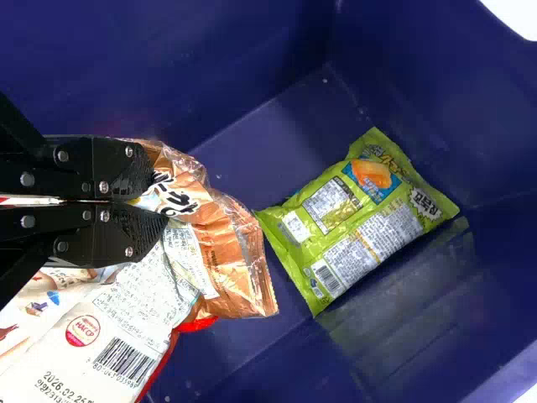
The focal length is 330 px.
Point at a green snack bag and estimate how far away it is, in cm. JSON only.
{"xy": [361, 218], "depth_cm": 25.9}
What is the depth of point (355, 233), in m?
0.258
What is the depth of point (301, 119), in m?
0.302
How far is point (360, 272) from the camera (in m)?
0.255
